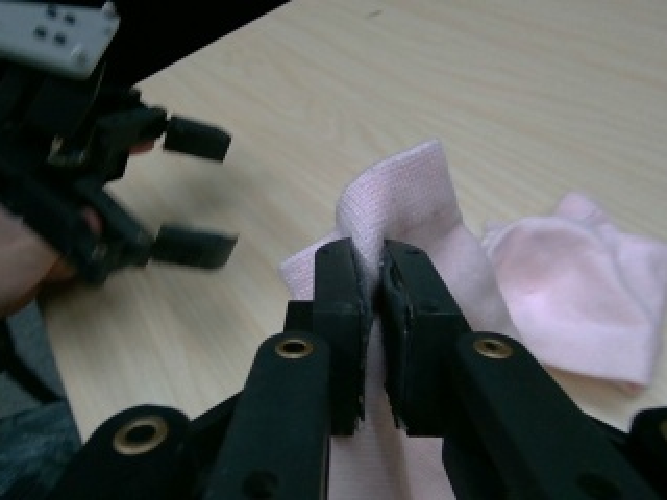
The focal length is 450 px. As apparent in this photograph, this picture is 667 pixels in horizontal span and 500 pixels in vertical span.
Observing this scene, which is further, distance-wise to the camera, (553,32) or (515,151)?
(553,32)

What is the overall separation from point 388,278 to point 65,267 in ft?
0.830

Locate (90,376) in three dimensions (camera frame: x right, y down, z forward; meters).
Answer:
(-0.136, 0.070, 0.250)

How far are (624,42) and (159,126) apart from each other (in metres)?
0.346

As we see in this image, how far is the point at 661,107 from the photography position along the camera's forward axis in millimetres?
298

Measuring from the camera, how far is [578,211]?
238 millimetres

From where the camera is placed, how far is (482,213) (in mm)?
270

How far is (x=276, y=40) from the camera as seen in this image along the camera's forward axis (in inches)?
17.66

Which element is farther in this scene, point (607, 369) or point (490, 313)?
point (607, 369)

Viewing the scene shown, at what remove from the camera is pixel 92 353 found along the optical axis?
0.259 metres

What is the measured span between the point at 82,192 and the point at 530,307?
21.7 cm

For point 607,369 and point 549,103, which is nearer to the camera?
point 607,369

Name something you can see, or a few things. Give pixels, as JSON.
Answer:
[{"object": "pink cloth", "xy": [407, 192]}]

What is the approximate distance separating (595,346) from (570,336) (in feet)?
0.034

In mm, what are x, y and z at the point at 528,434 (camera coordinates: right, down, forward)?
(23, 21, 53)

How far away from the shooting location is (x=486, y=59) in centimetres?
36.4

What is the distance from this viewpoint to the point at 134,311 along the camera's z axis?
27.2 centimetres

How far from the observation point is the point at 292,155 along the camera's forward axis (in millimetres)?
336
